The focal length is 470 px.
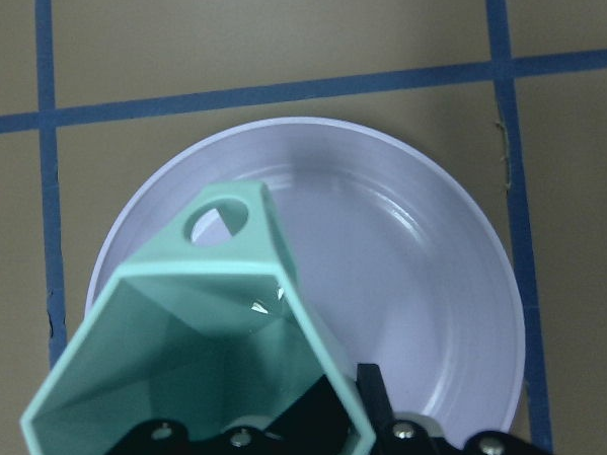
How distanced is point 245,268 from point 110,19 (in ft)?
0.565

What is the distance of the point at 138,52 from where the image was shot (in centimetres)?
25.0

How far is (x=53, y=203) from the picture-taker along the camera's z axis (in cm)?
25.3

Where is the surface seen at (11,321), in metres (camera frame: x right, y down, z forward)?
(-0.156, 0.051, 0.253)

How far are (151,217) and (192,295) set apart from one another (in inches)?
2.60

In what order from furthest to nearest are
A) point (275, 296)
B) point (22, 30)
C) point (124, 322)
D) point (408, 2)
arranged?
point (22, 30) > point (408, 2) > point (275, 296) > point (124, 322)

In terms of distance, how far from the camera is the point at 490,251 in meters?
0.208

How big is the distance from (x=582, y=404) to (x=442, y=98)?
0.530 feet

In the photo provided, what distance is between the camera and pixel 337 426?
12.0cm

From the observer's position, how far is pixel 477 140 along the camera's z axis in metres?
0.231

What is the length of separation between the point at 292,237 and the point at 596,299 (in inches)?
5.84

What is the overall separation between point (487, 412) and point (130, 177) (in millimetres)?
208

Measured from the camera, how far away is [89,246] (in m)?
0.250

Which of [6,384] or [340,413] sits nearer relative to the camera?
[340,413]

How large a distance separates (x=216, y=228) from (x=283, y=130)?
6.0 centimetres

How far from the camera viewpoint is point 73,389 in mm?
147

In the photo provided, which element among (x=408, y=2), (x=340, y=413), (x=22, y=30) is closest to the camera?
(x=340, y=413)

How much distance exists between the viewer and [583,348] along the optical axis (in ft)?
0.729

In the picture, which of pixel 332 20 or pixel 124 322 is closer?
pixel 124 322

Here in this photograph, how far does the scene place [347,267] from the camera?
231mm

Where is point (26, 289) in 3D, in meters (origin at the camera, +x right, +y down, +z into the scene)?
(-0.148, 0.033, 0.253)

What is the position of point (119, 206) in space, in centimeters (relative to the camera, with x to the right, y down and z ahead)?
(-9.7, -1.1, 24.9)

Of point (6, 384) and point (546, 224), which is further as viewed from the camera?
point (6, 384)
